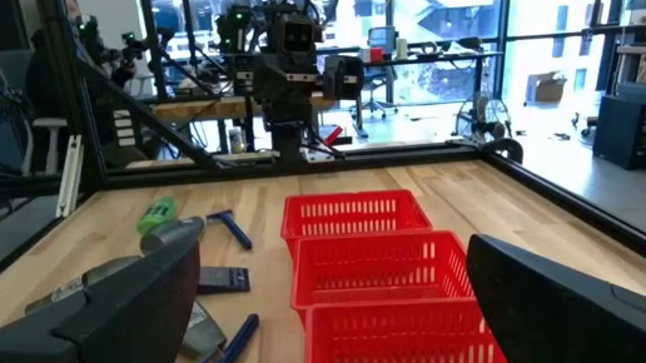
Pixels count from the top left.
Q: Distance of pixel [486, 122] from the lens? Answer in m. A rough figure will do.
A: about 3.4m
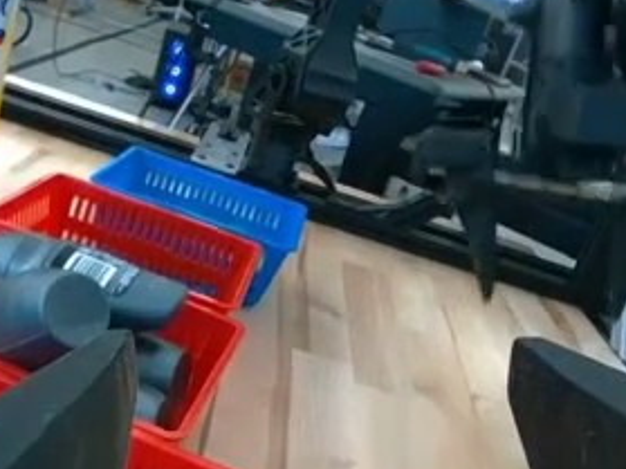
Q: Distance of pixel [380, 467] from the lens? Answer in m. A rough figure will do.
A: about 0.4m
